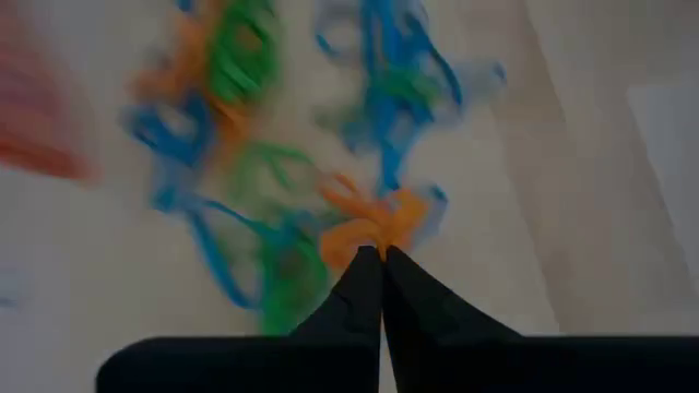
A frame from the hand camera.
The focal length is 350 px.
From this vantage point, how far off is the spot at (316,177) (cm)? Approximately 21.8 centimetres.
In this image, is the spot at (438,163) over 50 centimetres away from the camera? No.
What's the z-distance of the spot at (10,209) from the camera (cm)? Approximately 21.8 centimetres.
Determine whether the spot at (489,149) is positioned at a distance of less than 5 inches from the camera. No.
